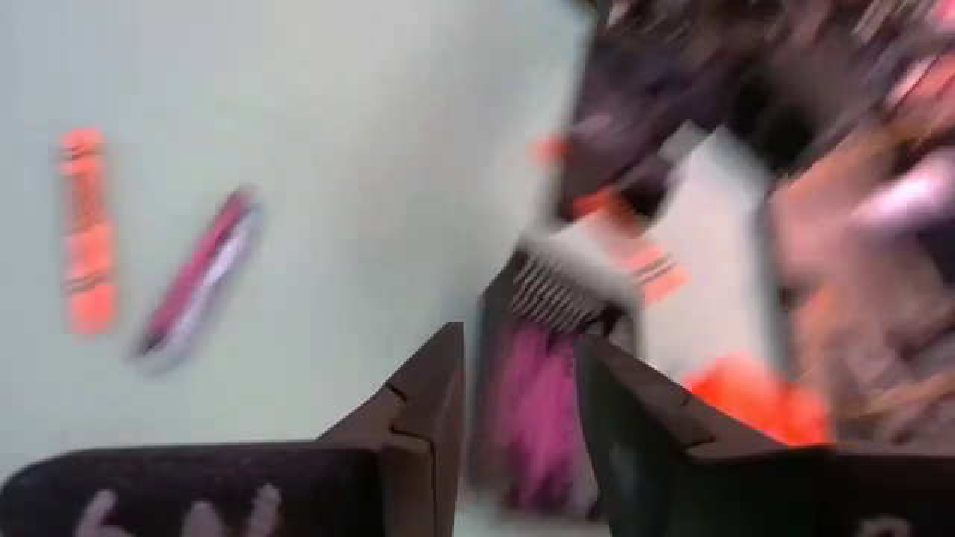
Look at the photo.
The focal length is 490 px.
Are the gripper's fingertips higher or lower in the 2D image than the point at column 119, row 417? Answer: Higher.
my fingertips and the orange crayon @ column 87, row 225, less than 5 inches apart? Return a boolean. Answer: False
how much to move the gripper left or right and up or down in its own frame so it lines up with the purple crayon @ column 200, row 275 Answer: 0.141 meters to the left, then 0.024 meters down.
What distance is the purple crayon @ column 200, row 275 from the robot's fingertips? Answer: About 0.180 meters.
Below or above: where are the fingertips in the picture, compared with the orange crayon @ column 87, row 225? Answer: Below.
